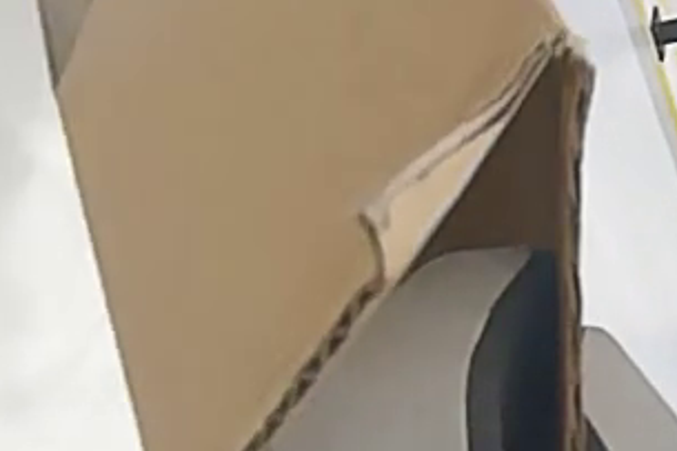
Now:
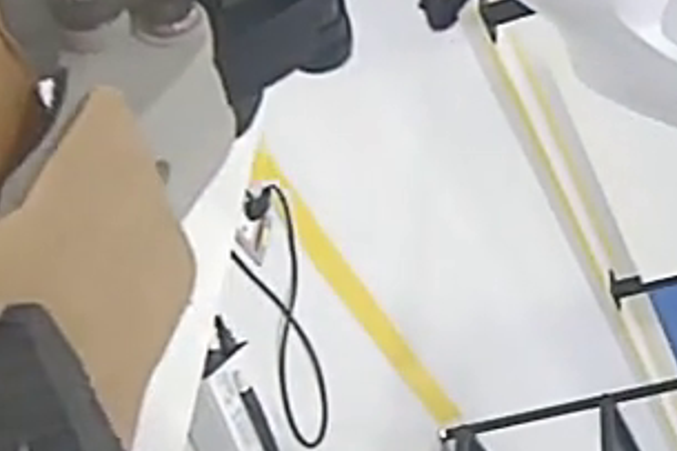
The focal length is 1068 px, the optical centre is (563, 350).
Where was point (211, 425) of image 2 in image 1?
hidden
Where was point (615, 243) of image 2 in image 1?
out of view
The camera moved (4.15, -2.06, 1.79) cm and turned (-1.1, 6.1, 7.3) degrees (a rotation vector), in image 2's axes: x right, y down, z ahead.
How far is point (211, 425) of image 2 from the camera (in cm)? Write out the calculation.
Match in image 1: hidden, so can't triangulate
Depth ≈ 146.4 cm
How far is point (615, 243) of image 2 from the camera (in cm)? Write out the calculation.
Match in image 1: out of view, so can't triangulate
Depth ≈ 390.6 cm
